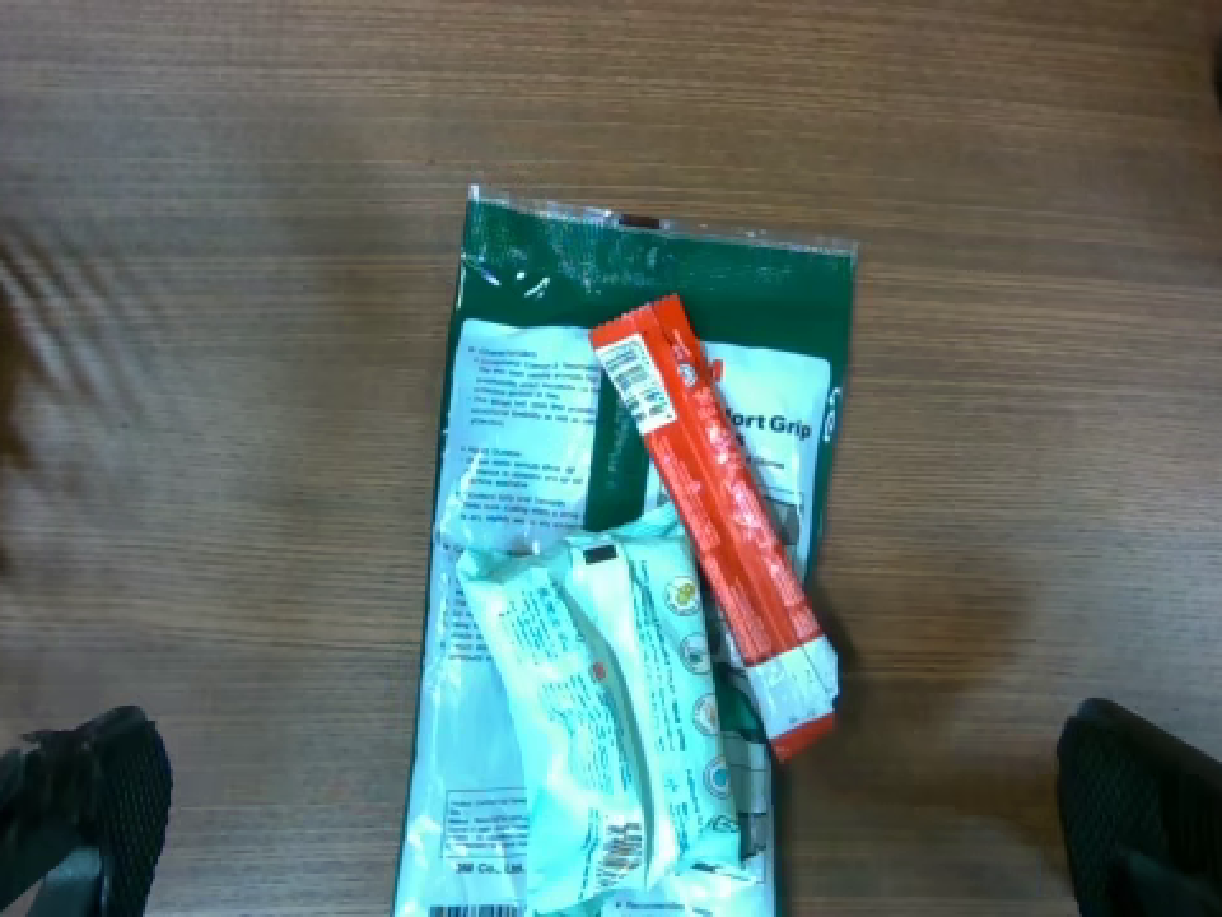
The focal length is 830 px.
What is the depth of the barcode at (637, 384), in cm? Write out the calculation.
Physical size ~ 3.1 cm
Edges: (617, 342), (659, 427)
Size in the image = sqrt((659 - 617)**2 + (427 - 342)**2) = 95 px
Distance from the camera = focal length * physical size / size in the image = 830 * 3.1 / 95 = 27.1 cm
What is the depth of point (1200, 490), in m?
0.313
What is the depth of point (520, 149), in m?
0.299
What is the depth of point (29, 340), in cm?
28.7
